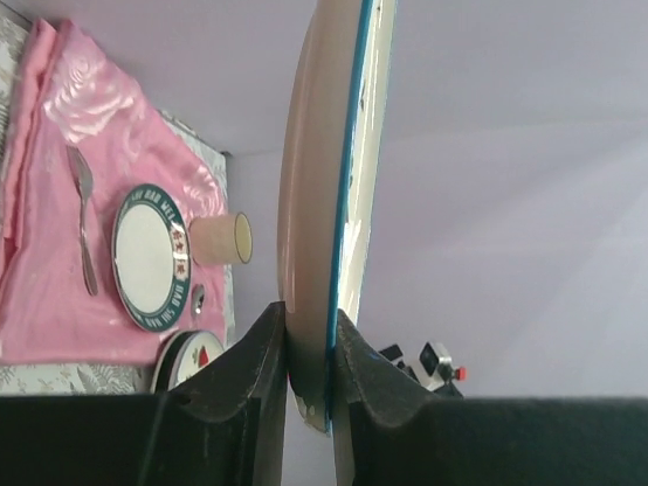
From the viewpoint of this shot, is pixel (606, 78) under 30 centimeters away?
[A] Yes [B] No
[B]
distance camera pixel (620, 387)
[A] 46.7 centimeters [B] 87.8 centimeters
[B]
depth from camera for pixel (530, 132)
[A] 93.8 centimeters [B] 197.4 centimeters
[A]
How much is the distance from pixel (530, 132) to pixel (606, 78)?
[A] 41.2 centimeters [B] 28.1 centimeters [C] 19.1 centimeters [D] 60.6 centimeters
[C]
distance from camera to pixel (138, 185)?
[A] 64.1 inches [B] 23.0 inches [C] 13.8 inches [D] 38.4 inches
[B]
